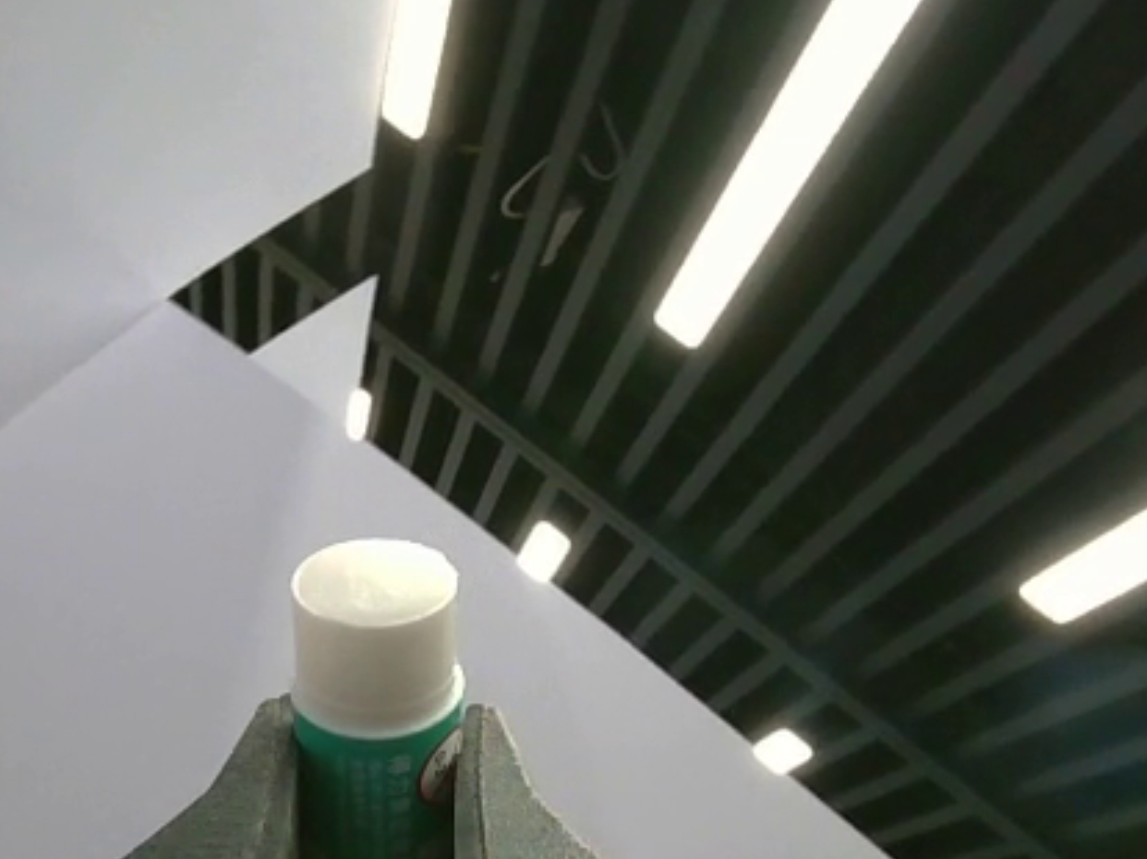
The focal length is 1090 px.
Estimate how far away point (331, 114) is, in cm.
104.9
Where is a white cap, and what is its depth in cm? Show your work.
Pixel: (372, 597)
Endpoints: (375, 538), (375, 732)
Size in pixels = 732 − 538 = 194 px
Real size ≈ 2.2 cm
Distance from the camera = focal length × real size / size in pixels = 1090 × 2.2 / 194 = 12.4 cm
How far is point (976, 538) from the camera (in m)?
2.293
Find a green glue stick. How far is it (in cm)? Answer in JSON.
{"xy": [380, 680], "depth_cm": 11.6}
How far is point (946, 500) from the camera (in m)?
2.257
